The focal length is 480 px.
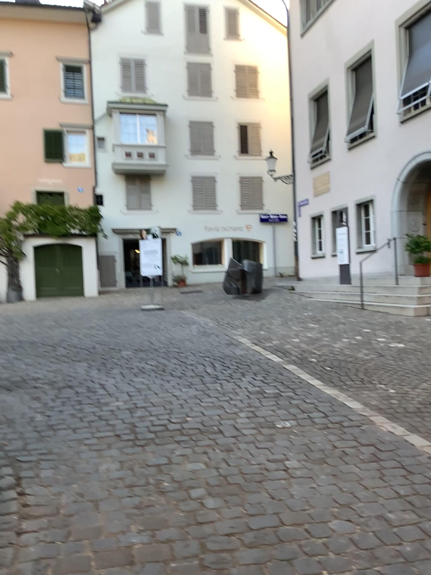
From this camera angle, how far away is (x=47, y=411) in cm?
418

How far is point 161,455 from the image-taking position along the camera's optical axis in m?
3.19

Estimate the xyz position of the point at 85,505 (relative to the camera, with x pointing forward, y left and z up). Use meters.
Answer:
(2.54, 0.69, -1.19)

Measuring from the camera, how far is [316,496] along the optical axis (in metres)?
2.64

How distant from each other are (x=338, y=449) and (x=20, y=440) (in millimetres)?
2296

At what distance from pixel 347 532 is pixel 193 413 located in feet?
6.42

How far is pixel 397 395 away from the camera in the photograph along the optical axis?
4.54 meters

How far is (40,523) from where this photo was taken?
2.36m

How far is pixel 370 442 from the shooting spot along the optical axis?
343 centimetres

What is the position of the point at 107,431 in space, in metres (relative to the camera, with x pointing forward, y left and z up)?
(3.66, 0.82, -1.15)

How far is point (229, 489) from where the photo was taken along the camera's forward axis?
8.91 ft

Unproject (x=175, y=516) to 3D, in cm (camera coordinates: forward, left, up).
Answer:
(243, 20, -120)

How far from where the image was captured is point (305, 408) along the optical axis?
13.7 feet

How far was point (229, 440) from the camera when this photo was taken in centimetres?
347
